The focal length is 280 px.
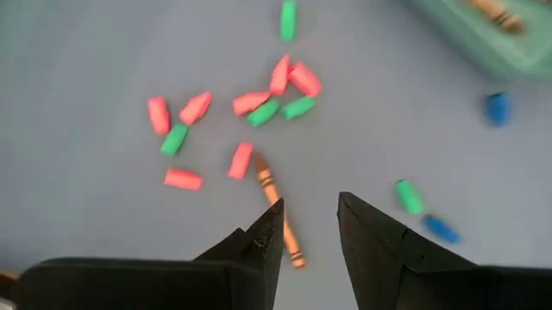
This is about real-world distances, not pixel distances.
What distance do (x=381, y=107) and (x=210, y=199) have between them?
14.7 cm

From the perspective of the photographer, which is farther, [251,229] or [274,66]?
[274,66]

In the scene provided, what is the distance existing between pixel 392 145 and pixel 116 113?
0.207 metres

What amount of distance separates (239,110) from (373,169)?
0.110 meters

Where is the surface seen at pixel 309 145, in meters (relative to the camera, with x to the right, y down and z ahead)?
(0.023, -0.009, 0.211)

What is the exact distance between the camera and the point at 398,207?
0.220 metres

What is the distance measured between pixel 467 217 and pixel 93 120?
29.9 cm

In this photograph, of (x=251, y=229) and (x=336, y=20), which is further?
(x=336, y=20)

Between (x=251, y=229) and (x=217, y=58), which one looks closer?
(x=251, y=229)

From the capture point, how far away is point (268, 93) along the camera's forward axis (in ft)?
0.645

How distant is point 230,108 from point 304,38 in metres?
0.074

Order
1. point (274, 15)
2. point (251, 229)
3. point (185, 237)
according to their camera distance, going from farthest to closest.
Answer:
point (185, 237) → point (274, 15) → point (251, 229)

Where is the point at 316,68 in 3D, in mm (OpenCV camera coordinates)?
(27, -66, 204)

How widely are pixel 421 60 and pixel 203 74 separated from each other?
0.160 m

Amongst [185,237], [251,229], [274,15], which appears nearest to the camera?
[251,229]

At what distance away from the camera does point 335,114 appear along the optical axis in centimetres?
20.8

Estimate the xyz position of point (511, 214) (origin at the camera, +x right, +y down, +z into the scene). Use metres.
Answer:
(0.188, 0.046, 0.222)

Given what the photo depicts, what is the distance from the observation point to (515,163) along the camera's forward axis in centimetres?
21.6

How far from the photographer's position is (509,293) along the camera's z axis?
3.5 cm

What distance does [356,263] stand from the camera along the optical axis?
0.272ft

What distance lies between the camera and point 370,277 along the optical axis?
0.241ft

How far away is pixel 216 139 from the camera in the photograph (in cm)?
20.9

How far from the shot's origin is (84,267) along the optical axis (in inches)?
1.39
